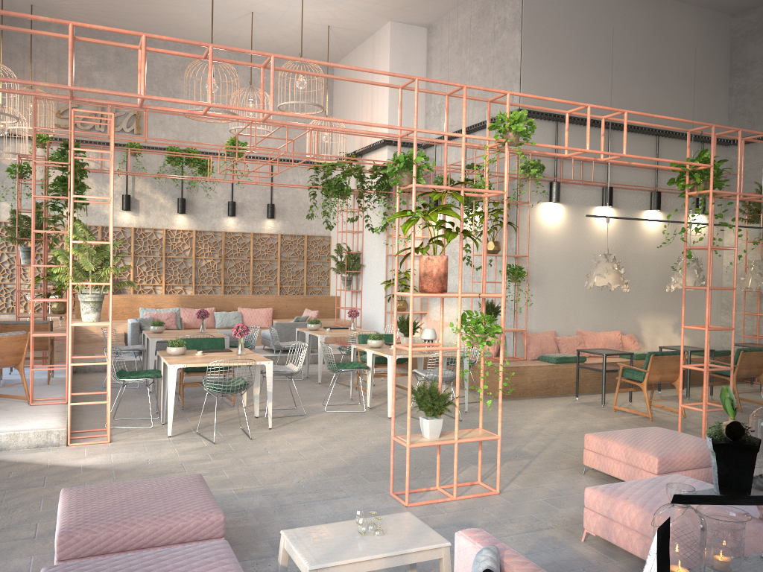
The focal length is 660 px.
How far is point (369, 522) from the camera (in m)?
3.729
